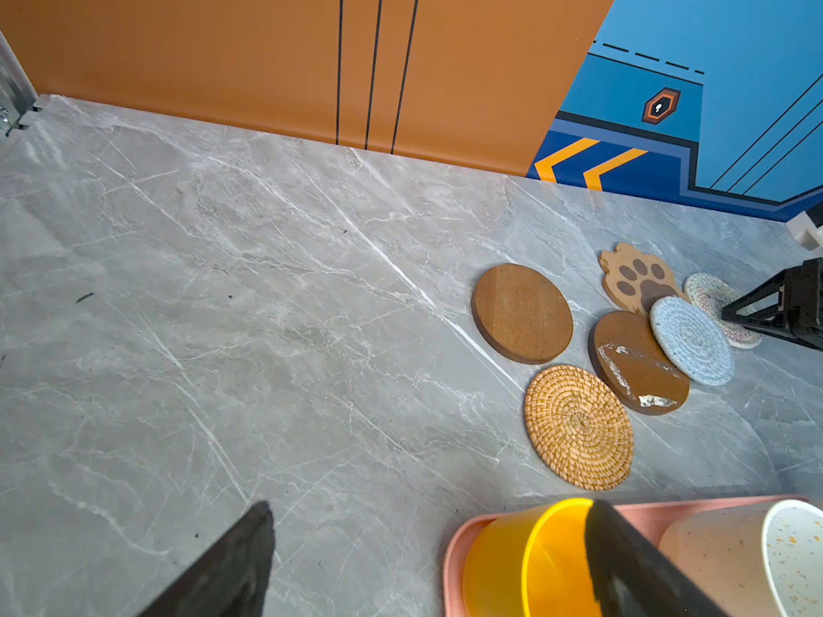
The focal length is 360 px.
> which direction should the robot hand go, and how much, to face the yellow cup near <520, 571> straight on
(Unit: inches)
1.7 inches to the right, 3.6 inches down
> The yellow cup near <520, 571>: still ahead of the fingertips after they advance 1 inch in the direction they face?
yes
